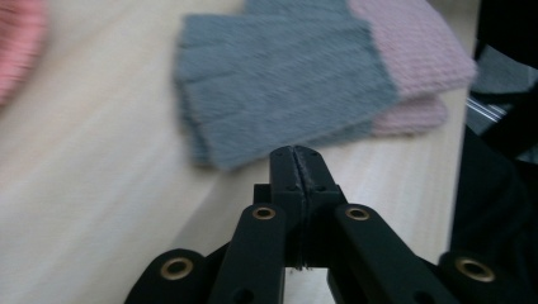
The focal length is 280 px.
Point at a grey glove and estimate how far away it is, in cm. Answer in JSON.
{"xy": [279, 95], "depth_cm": 14.6}
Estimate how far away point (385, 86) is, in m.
0.15
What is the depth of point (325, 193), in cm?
7.7
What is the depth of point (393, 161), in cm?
16.1
